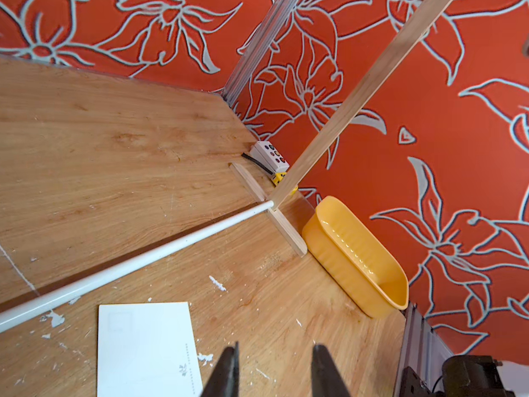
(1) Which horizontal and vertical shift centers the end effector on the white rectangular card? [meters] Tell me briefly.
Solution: Roughly 0.119m to the left and 0.171m down.
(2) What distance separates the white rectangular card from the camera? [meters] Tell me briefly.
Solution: Maybe 0.265m.
